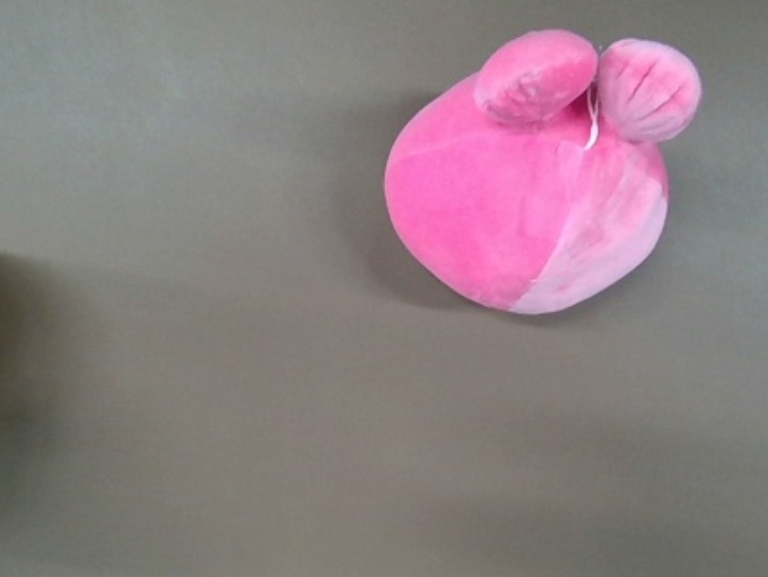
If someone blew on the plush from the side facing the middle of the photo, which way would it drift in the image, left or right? right
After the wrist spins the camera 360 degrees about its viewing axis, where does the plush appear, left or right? right
